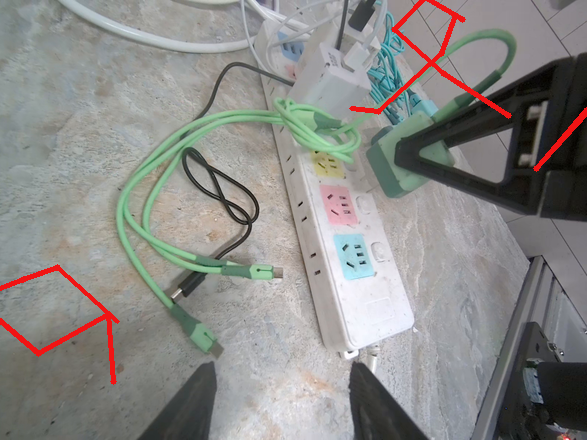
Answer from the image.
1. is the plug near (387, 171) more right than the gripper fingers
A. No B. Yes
B
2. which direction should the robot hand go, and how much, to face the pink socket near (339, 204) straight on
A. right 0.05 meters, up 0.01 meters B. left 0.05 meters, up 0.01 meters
A
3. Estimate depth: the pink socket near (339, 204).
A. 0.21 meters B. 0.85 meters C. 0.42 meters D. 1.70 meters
A
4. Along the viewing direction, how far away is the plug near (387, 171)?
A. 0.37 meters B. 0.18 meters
B
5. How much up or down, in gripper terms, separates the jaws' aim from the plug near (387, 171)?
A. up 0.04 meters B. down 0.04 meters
A
